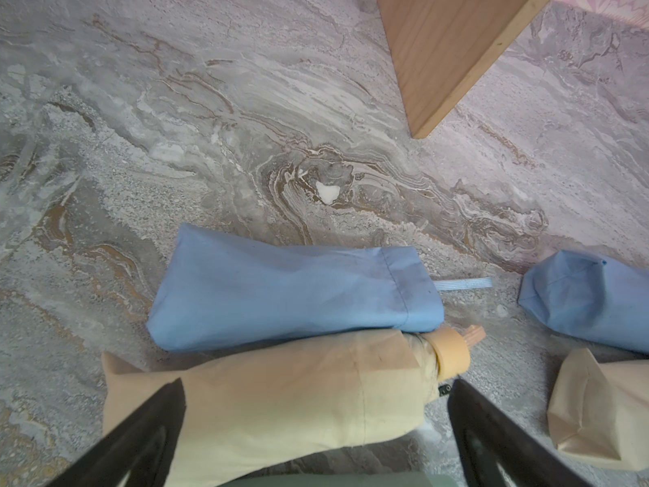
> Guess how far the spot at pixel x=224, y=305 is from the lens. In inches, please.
Approximately 5.6 inches.
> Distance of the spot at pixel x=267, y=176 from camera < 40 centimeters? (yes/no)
Yes.
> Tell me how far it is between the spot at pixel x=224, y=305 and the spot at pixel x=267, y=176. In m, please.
Approximately 0.115 meters.
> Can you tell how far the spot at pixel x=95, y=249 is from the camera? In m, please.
Approximately 0.181 meters.
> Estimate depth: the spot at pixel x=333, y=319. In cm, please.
Approximately 15.2 centimeters.
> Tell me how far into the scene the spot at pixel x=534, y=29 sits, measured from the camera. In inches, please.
Approximately 13.9 inches.
